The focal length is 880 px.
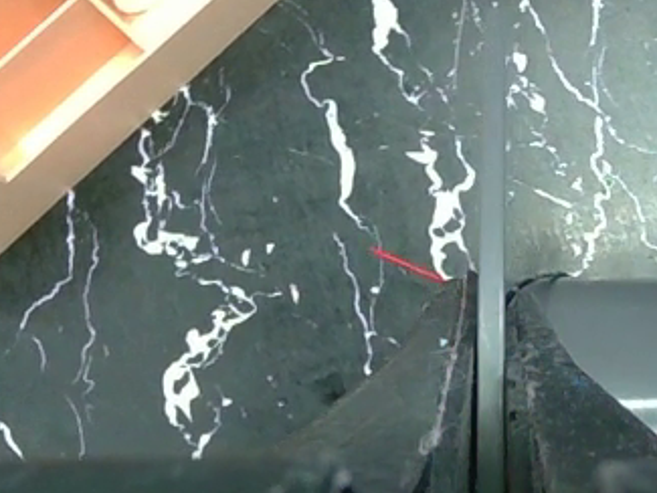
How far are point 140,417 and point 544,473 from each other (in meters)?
0.37

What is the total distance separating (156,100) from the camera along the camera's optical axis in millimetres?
430

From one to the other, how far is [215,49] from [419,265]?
0.14 meters

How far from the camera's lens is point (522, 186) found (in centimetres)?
38.5

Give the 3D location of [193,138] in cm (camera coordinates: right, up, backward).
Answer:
(-6.2, 5.2, -43.3)

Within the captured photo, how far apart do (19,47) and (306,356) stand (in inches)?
7.00

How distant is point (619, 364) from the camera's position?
0.536ft

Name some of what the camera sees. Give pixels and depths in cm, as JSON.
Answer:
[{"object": "hub", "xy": [633, 360], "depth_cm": 16.3}]

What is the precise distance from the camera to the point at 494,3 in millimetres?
400

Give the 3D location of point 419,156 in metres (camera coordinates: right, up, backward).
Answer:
(0.042, 0.041, -0.400)

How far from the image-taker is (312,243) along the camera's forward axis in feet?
1.34

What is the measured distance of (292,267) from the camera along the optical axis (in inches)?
16.16

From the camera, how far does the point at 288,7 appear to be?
1.407 feet

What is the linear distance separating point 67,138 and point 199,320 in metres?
0.10

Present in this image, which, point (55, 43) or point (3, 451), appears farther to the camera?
point (3, 451)

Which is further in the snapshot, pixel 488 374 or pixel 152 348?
pixel 152 348

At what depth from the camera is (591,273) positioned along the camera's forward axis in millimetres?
371
